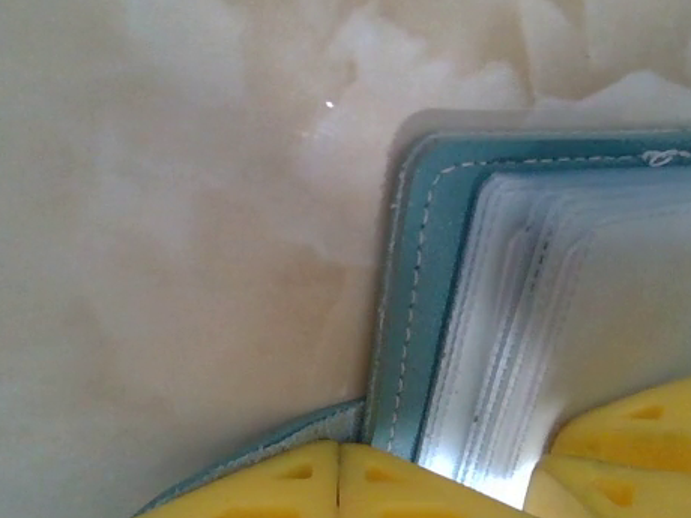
Does the point at (496, 111) lie beyond 0.06 meters of the camera? Answer yes or no.
=> Yes
Does the point at (314, 418) lie beyond 0.038 meters of the camera? Answer yes or no.
=> Yes
Does the point at (555, 239) lie beyond 0.1 meters of the camera? Answer yes or no.
=> No
Does the point at (268, 144) lie beyond 0.1 meters of the camera? Answer yes or no.
=> No
Does the point at (310, 152) lie beyond 0.03 meters of the camera? Answer yes or no.
=> Yes
